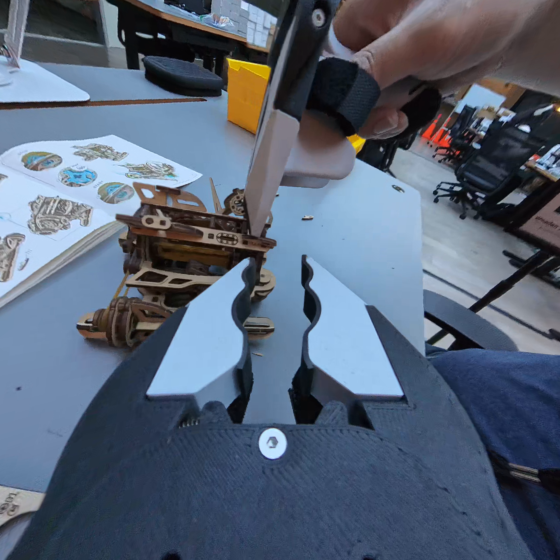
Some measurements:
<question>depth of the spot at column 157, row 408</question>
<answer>0.061m</answer>
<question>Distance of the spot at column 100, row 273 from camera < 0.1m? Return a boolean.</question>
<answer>false</answer>
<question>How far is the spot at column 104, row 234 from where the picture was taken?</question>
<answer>0.212m</answer>
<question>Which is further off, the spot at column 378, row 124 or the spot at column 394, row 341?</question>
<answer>the spot at column 378, row 124</answer>
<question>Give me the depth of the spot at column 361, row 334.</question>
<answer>0.081m</answer>
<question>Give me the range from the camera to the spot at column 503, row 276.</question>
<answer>2.276m</answer>
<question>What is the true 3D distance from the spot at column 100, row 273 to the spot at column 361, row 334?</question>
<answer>0.206m</answer>
